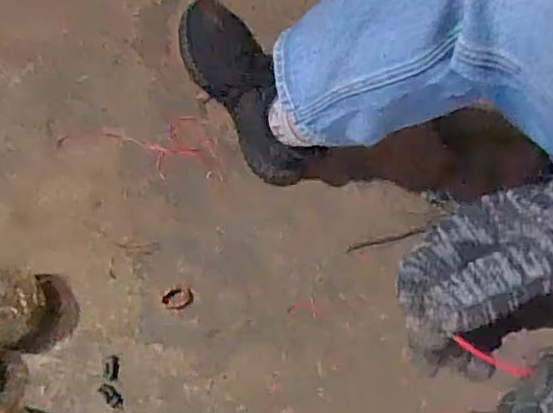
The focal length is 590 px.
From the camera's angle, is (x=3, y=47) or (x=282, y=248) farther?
(x=3, y=47)

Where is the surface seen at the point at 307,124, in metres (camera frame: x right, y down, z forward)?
(0.036, -0.094, 0.672)

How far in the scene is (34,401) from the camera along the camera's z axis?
728 millimetres

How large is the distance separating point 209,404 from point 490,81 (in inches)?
19.60

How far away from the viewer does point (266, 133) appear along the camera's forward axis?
2.418 feet

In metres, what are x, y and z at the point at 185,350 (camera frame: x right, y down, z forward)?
(-0.114, 0.181, 0.739)

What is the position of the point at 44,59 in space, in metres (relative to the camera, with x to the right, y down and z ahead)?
(-0.349, -0.221, 0.881)

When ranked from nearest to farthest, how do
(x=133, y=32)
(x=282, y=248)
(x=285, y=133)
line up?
(x=285, y=133), (x=282, y=248), (x=133, y=32)

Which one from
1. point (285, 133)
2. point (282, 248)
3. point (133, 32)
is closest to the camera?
point (285, 133)

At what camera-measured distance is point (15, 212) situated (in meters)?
0.81

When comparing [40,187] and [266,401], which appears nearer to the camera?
[266,401]

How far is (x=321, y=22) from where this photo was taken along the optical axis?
60.6 cm

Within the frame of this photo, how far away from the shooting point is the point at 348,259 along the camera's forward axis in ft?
2.53

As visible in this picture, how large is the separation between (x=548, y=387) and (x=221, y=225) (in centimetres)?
57.9

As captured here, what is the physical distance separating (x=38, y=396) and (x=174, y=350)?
17.6cm

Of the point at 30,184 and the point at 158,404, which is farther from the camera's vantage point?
the point at 30,184

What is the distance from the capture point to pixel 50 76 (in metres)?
0.87

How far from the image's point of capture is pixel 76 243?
79.2cm

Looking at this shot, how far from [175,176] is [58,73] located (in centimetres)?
24.3

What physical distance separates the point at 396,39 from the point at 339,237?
13.65 inches

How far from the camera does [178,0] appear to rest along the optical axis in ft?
2.97

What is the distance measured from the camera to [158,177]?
827 millimetres

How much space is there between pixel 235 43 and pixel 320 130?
0.16 m
